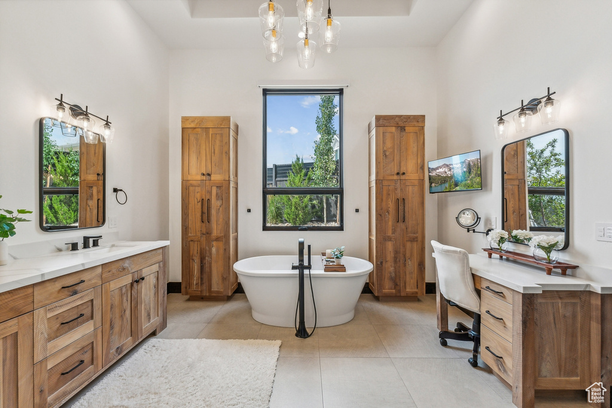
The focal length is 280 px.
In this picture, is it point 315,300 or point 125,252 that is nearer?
point 125,252

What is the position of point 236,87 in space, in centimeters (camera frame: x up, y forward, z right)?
(166, 394, -98)

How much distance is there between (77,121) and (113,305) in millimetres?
1564

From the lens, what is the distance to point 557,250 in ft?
6.67

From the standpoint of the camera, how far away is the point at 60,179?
2186mm

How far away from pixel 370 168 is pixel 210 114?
2.39 m

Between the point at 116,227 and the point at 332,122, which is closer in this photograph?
the point at 116,227

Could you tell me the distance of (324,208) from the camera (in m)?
4.02

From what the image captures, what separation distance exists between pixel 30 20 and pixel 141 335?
8.20 feet

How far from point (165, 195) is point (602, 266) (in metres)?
4.40

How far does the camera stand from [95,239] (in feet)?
7.88

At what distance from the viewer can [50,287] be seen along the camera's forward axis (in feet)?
4.98

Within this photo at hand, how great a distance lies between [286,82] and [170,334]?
11.1 ft

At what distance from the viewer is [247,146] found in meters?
3.94

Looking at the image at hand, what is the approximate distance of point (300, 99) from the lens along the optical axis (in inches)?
160

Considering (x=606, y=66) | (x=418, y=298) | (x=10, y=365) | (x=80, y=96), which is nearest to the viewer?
(x=10, y=365)

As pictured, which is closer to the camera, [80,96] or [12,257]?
[12,257]

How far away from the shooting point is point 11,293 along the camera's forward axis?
4.28ft

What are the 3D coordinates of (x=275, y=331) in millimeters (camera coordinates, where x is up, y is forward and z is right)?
(-1263, 2729, -304)

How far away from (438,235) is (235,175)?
294 centimetres

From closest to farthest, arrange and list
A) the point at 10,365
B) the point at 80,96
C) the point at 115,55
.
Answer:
the point at 10,365
the point at 80,96
the point at 115,55

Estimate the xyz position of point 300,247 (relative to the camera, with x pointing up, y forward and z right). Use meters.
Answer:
(-0.45, 2.83, -0.05)

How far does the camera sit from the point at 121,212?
2.92 meters
